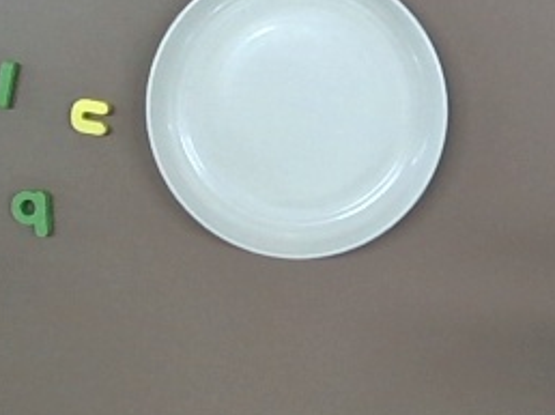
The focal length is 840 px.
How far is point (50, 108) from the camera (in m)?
0.570
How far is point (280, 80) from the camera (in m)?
0.564
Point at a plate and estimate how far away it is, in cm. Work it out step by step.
Location: (297, 91)
Edges: (147, 109), (446, 109)
Apparent size = 446 - 147 = 299 px
Real size: about 19.8 cm
Distance from the camera = focal length * real size / apparent size = 840 * 19.8 / 299 = 55.6 cm
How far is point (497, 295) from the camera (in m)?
0.597
